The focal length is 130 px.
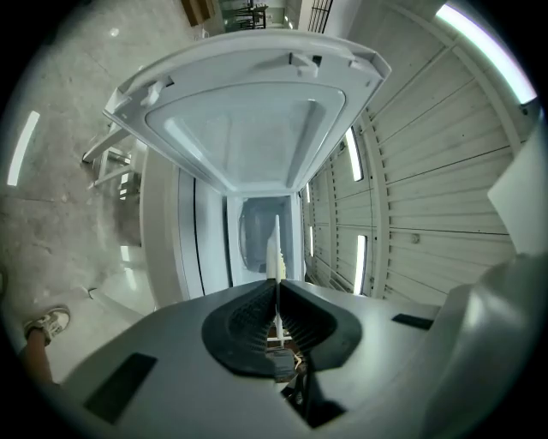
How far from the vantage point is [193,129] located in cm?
11.2

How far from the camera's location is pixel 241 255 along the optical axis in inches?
16.31

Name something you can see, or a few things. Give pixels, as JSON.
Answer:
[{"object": "plate", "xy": [276, 248]}]

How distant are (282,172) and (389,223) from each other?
2254 millimetres

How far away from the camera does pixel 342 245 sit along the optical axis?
3.08m

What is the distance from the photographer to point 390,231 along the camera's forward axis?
63.98 inches

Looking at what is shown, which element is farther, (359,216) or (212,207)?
(359,216)

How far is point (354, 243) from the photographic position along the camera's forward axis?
2533mm

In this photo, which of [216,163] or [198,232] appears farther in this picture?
[198,232]

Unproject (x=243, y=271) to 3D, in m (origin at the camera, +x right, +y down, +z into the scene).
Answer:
(-0.107, 0.183, 0.418)

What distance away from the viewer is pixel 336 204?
3.33 meters

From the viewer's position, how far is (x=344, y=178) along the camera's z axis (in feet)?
9.20

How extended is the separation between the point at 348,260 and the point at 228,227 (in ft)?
10.61

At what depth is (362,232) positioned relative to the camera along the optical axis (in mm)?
2278

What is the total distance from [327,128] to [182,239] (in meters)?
0.27

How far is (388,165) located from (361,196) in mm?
831

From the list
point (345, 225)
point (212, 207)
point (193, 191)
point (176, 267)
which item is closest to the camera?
point (176, 267)

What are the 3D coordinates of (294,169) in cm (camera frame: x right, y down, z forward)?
(3.7, -9.3, 23.5)
